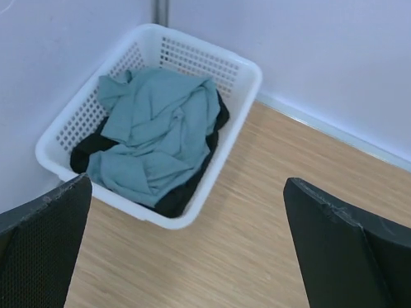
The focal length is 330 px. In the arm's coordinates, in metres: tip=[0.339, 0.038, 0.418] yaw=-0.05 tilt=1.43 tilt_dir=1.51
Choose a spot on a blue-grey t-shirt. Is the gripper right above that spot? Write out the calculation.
Blue-grey t-shirt: at (155, 130)
Going straight down, the gripper lands at: (164, 293)
Offset right in the image ≈ -0.032 m
Offset up in the image ≈ 0.261 m
Image right, in the arm's axes = (cos(yaw), sin(yaw)) = (cos(-0.05), sin(-0.05)) = (0.999, -0.050)
Image up, in the arm's axes = (-sin(yaw), cos(yaw)) = (0.050, 0.999)
Move = offset right * image right + offset up * image up = -0.032 * (0.999, -0.050) + 0.261 * (0.050, 0.999) = (-0.019, 0.262) m
Target = tip + move = (0.339, 0.038) + (-0.019, 0.262) = (0.320, 0.300) m
Length of the move = sqrt((-0.019)^2 + 0.262^2) = 0.263 m
Lined up (within 0.02 m)? 0.263 >= 0.02, so no
